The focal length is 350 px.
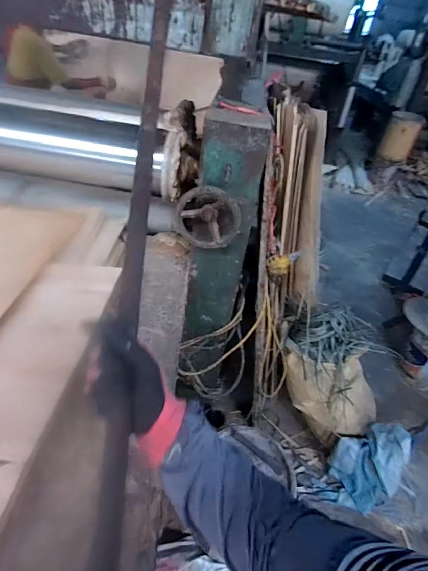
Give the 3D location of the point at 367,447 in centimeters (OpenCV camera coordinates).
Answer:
(60.8, 64.3, 136.9)

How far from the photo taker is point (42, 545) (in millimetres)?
485

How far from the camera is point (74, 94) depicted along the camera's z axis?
2.44m

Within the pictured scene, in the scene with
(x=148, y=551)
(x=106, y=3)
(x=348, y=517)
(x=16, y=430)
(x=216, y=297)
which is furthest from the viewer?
(x=348, y=517)

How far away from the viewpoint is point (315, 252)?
137.8cm

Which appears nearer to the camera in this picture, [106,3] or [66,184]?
[106,3]

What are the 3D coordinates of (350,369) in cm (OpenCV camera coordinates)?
(55.9, 34.3, 141.9)

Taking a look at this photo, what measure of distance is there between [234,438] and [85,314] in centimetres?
70.7

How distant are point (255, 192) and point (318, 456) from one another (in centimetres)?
123.0

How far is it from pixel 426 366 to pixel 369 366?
407mm

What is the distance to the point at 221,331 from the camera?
1.20m

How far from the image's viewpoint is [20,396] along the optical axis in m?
0.62

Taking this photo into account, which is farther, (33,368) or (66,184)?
(66,184)

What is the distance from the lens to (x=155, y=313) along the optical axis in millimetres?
890

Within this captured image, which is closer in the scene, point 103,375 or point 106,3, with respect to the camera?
point 103,375

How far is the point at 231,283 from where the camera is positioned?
1.10 metres

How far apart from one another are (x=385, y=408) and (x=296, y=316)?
756 millimetres

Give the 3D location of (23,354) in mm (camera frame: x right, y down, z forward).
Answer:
(-374, 135, 679)

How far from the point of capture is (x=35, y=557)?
0.47 m

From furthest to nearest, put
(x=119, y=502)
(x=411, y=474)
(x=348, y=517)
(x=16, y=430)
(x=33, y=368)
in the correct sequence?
(x=411, y=474) → (x=348, y=517) → (x=33, y=368) → (x=16, y=430) → (x=119, y=502)

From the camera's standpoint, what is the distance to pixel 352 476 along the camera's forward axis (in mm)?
1373

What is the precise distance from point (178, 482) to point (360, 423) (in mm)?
1402

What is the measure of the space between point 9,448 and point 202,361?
2.329 feet
